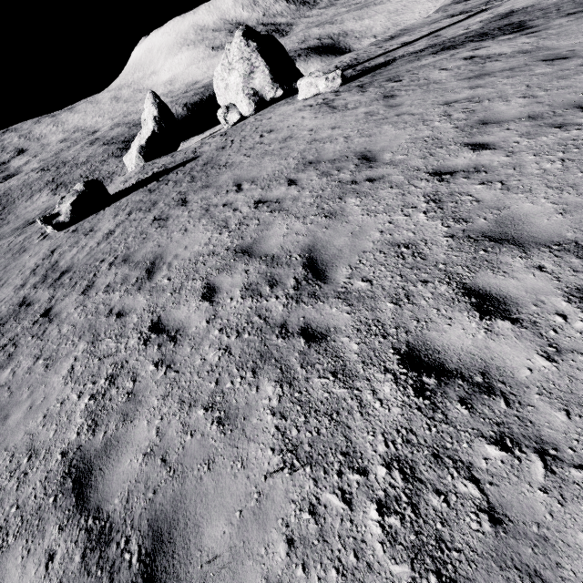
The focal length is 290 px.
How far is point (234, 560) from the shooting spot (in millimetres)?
2311

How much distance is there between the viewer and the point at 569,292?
2.95 meters

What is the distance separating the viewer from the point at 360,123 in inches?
375

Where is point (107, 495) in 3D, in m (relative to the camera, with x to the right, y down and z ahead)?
(-1.93, 2.13, 3.05)

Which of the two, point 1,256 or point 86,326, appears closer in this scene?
point 86,326

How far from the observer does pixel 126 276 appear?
275 inches

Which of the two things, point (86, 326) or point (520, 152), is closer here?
point (520, 152)

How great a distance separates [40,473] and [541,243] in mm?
6664

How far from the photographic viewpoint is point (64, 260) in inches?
382

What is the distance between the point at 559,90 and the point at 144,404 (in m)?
9.81

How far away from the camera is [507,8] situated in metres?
16.9

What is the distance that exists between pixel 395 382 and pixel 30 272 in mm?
12484

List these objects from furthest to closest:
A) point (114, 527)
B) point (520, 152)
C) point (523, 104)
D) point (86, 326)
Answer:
point (523, 104) → point (86, 326) → point (520, 152) → point (114, 527)

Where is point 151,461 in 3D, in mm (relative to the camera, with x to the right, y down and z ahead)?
(-1519, 1845, 3166)

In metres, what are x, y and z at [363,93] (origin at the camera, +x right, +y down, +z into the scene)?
(3.19, -8.71, 12.82)

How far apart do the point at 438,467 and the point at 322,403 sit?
3.72ft

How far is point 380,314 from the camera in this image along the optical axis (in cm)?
357

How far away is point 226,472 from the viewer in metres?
2.83

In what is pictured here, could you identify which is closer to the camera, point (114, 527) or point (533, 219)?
point (114, 527)

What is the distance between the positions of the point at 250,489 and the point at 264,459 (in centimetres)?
27

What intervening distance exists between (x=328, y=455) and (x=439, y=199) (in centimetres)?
432

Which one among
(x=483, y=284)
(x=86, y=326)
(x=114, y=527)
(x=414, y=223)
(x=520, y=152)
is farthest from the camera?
(x=86, y=326)

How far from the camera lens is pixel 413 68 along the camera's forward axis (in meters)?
13.3
